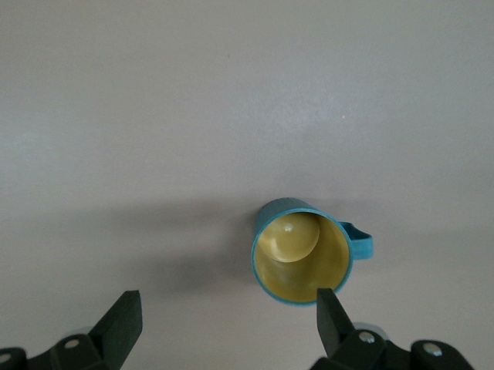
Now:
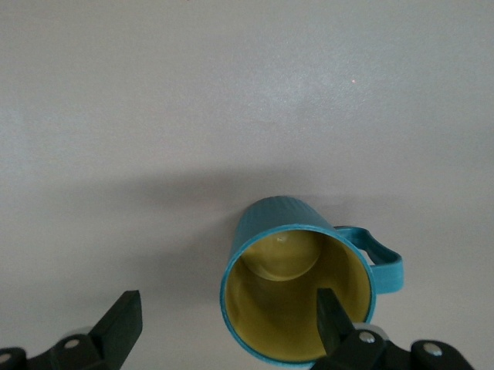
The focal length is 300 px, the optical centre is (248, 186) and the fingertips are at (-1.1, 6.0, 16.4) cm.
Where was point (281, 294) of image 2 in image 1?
[289, 269]
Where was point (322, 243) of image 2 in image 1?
[319, 228]
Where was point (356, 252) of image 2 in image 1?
[343, 232]
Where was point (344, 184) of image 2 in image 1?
[336, 190]
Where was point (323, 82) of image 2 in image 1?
[322, 117]
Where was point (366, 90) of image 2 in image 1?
[352, 124]
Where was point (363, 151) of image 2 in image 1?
[349, 167]
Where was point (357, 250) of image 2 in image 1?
[344, 231]
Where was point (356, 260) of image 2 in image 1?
[343, 239]
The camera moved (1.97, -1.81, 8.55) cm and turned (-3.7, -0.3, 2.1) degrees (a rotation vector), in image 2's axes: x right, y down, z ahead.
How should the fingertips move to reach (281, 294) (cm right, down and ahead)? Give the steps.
Match in image 1: (289, 269)
Lens distortion: small
Without the rotation = (289, 269) rotated by (3.7, 0.3, -2.1) degrees = (293, 247)
Shift in y = 247 - 294 = -47 px
Pixels from centre = 247 - 186 = 61 px
Depth = (focal length · move down - pixels from centre · move ahead) / shift = (300 · (-1.81) - 61 · 8.55) / (-47) = (-543 - 521.55) / (-47) = -1064.55 / (-47) = 22.6 cm
Right of the camera = (x - centre x) · depth / focal length = (281 - 248) · 22.6 / 300 = 2.5 cm
Down from the camera = (y - centre y) · depth / focal length = (294 - 186) · 22.6 / 300 = 8.1 cm
From the fingertips = (right, down, depth) - fingertips = (2.5, 8.1, 22.6) - (-1.1, 6.0, 16.4) = (3.6, 2.1, 6.2) cm
Between the fingers? no
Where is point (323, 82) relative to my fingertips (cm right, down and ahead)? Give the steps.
Match in image 1: (322, 117)
Lens distortion: small
Without the rotation = (322, 117) rotated by (3.7, 0.3, -2.1) degrees = (322, 93)
Shift in y = 93 - 82 = 11 px
Pixels from centre = 93 - 186 = -93 px
Depth = (focal length · move down - pixels from centre · move ahead) / shift = (300 · (-1.81) - (-93) · 8.55) / 11 = (-543 - (-795.15)) / 11 = 252.15 / 11 = 22.9 cm
Right of the camera = (x - centre x) · depth / focal length = (323 - 248) · 22.9 / 300 = 5.7 cm
Down from the camera = (y - centre y) · depth / focal length = (82 - 186) · 22.9 / 300 = -7.9 cm
From the fingertips = (right, down, depth) - fingertips = (5.7, -7.9, 22.9) - (-1.1, 6.0, 16.4) = (6.8, -13.9, 6.5) cm
Between the fingers? no
